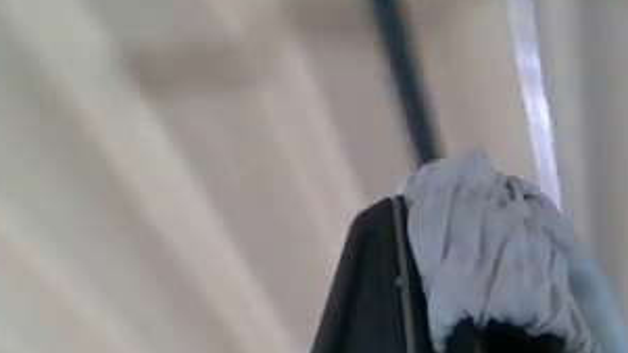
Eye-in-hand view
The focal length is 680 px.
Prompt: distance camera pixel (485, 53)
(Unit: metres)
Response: 0.632

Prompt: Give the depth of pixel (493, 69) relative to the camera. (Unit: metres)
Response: 0.645

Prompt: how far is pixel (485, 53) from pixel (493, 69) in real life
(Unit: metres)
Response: 0.022

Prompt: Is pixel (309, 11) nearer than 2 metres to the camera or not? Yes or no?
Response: Yes

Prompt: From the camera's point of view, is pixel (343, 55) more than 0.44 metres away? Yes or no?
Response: Yes

